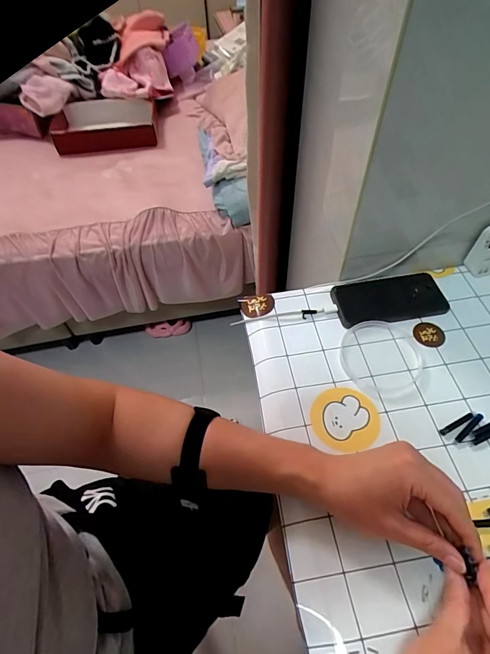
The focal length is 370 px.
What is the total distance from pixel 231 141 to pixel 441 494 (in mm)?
1027

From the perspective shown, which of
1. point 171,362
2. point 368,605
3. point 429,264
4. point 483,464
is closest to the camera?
point 368,605

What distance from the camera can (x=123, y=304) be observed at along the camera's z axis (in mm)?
1133

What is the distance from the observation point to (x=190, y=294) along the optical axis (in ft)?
3.86

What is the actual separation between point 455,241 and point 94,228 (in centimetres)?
86.9

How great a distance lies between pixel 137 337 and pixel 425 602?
4.376ft

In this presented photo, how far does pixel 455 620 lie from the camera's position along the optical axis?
0.29m

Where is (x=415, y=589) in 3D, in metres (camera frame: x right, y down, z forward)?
(0.157, 0.241, 0.340)

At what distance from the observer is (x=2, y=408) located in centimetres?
28.1

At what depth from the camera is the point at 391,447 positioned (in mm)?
348

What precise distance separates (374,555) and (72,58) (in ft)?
5.68

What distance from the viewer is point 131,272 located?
106.2 centimetres

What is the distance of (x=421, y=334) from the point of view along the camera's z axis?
499 millimetres

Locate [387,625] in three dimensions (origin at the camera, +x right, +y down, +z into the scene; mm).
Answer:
(125, 261, 323)

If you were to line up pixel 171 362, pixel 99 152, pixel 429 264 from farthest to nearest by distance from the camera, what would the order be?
1. pixel 171 362
2. pixel 99 152
3. pixel 429 264

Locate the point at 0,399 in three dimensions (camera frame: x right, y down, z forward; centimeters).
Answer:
(-18.5, 5.5, 27.9)

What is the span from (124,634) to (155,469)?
175mm

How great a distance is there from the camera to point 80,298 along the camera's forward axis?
43.46 inches

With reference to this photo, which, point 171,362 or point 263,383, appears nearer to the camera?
point 263,383

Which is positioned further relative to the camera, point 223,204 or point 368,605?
point 223,204

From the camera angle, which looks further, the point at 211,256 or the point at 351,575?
the point at 211,256

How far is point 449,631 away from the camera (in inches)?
11.32

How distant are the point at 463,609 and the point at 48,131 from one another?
1575 millimetres
